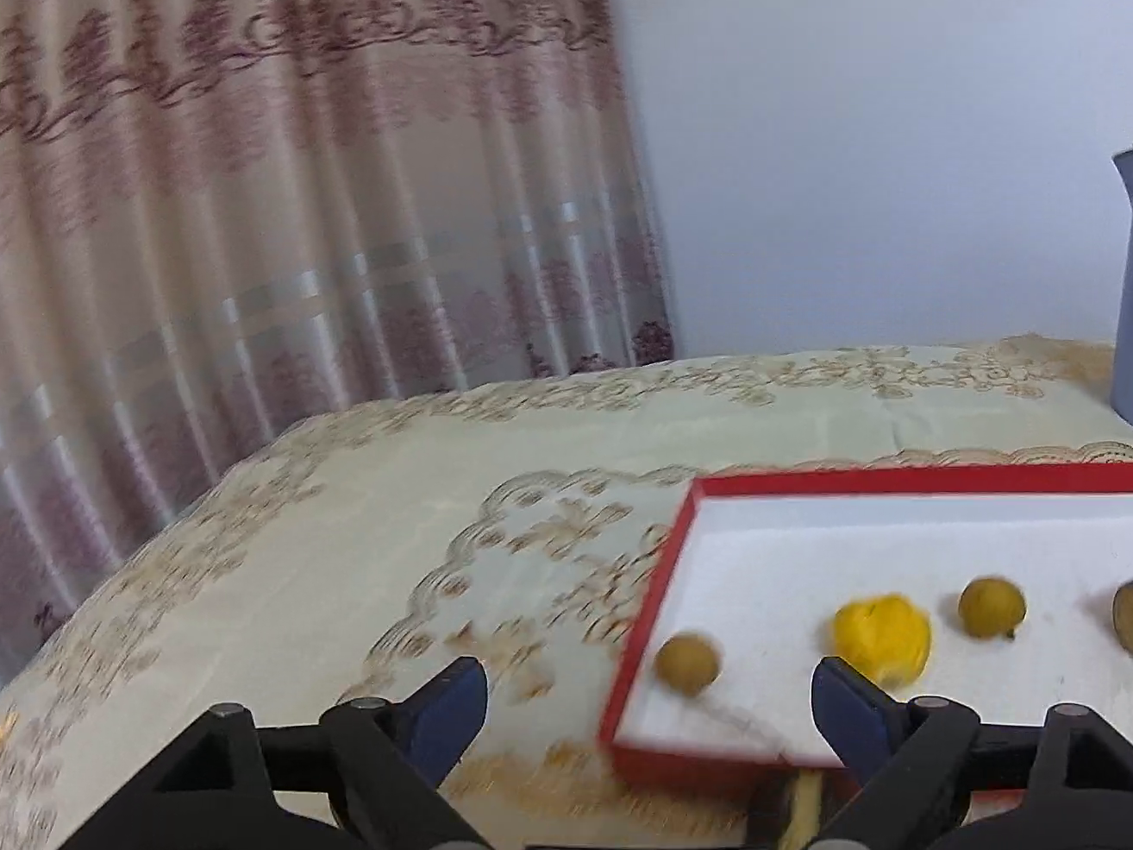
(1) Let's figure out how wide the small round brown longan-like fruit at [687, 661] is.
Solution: 26 mm
